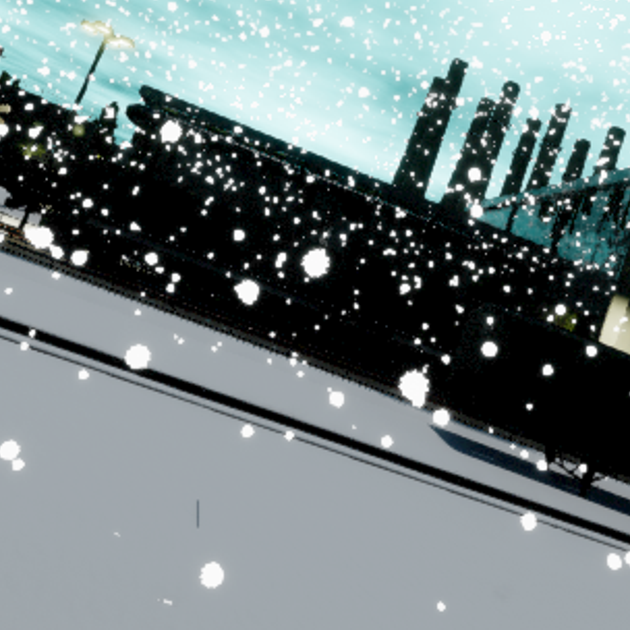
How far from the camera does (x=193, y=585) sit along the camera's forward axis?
6425mm

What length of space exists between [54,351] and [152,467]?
174 inches

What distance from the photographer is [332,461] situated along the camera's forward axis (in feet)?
41.1

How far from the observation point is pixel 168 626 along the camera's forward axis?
18.6ft

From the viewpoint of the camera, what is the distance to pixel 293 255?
27897 millimetres

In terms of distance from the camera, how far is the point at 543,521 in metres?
14.1

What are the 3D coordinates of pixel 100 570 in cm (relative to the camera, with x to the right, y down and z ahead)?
(-176, 203, 607)

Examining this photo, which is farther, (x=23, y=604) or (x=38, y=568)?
(x=38, y=568)

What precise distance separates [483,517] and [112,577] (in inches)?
330

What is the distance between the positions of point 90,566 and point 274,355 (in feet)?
54.3

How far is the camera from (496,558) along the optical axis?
10663mm

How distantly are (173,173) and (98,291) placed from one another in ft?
80.9

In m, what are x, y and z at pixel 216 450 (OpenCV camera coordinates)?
(-1.44, 1.90, 10.50)

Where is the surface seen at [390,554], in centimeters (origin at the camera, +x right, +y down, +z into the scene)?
(99, 292, 910)

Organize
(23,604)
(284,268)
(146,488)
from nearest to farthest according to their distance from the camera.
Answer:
(23,604) → (146,488) → (284,268)

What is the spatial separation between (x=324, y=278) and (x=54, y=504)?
21725mm

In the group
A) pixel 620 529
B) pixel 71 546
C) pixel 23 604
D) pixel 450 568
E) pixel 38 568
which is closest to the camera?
pixel 23 604

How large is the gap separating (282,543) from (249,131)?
127 feet

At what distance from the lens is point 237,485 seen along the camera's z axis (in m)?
9.36

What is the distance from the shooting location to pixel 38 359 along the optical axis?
11.6 meters

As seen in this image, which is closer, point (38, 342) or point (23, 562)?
point (23, 562)

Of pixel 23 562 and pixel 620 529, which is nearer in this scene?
pixel 23 562

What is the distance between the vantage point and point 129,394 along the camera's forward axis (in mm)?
11660
